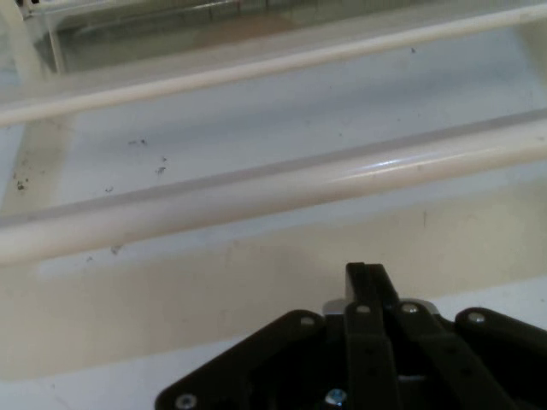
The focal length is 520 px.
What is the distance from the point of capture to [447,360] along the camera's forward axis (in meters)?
0.106

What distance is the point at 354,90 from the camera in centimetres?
36.4

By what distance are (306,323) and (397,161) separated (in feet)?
0.269

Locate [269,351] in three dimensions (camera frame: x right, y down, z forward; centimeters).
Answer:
(-0.1, 3.4, 11.9)

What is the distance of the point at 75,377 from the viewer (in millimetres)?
275

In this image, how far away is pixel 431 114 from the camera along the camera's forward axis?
344 millimetres

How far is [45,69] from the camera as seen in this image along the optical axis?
41.1cm

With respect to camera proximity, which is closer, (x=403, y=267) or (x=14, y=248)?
(x=14, y=248)

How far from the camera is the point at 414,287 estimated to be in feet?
0.919

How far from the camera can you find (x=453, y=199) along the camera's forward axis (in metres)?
0.307

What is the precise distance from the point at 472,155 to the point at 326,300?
124mm

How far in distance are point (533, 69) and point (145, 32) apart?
289 mm

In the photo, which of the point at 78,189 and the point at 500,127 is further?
the point at 78,189

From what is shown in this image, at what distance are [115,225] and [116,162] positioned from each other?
0.171 m

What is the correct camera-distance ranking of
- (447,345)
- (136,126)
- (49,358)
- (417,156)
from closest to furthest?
1. (447,345)
2. (417,156)
3. (49,358)
4. (136,126)

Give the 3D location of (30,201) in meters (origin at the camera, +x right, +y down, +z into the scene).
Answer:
(-0.161, -0.002, 0.344)

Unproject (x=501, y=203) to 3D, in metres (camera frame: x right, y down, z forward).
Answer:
(0.131, 0.000, 0.302)

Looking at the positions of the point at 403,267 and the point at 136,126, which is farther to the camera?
the point at 136,126

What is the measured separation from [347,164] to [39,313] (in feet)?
0.685

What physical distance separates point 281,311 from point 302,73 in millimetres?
183

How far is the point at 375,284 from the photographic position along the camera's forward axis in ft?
0.509

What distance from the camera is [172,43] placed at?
413mm

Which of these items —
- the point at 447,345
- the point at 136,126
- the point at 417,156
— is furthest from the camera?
the point at 136,126
